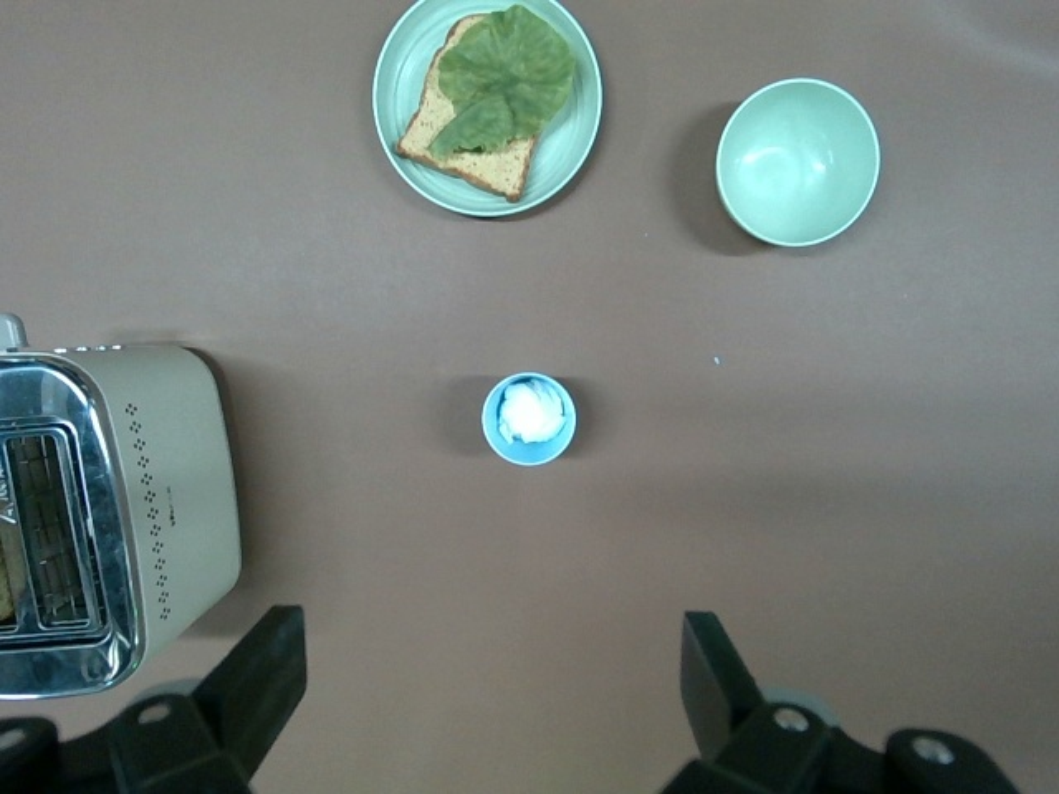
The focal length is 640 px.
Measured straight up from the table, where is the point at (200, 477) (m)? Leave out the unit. 0.065
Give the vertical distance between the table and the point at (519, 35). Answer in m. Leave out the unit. 0.027
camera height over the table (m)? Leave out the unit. 0.602
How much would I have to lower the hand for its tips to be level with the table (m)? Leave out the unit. 0.446
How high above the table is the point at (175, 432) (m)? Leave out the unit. 0.088
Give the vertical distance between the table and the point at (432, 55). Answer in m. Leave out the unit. 0.016
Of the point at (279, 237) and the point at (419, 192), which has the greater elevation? point at (419, 192)
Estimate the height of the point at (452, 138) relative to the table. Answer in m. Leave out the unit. 0.036
